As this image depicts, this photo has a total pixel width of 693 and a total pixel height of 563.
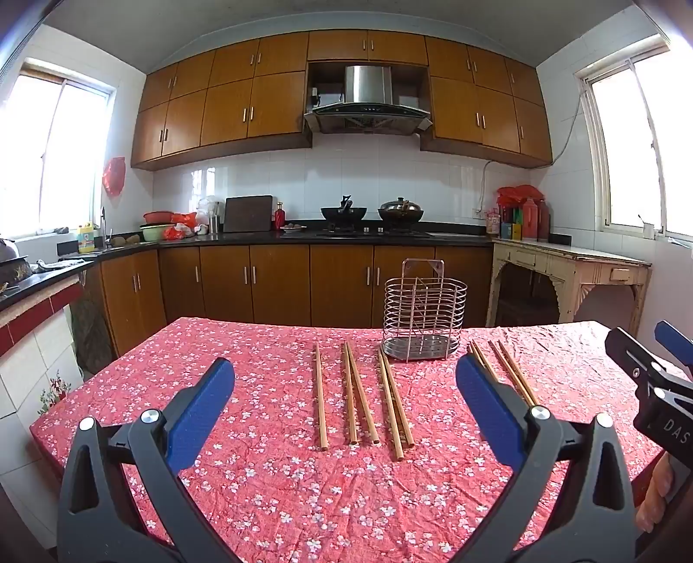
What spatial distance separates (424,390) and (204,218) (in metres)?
2.185

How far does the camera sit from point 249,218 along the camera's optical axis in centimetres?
198.1

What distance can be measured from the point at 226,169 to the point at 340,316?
1.571 meters

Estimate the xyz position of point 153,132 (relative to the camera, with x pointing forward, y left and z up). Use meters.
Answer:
(1.537, 1.612, 1.251)

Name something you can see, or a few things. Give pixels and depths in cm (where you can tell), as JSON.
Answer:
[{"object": "wire caddy", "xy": [425, 310]}, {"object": "tabletop", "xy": [269, 477], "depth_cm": 20.1}, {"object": "chopsticks", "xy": [351, 419], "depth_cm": 29.3}]

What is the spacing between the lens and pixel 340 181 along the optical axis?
1989 mm

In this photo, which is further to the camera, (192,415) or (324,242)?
(324,242)

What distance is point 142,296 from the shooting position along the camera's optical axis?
1.391 meters

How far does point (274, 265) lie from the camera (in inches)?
61.56

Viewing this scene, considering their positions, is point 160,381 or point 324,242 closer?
point 160,381

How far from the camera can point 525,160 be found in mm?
1658

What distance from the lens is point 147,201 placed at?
1.964 metres

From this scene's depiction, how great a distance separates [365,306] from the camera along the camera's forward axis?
63.70 inches

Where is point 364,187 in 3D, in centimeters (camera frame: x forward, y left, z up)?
(199.5, -15.0, 73.6)

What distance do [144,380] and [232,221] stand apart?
73.89 inches

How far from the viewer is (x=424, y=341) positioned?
464 mm

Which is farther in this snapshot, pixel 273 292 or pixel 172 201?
pixel 172 201

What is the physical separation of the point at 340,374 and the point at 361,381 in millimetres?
37
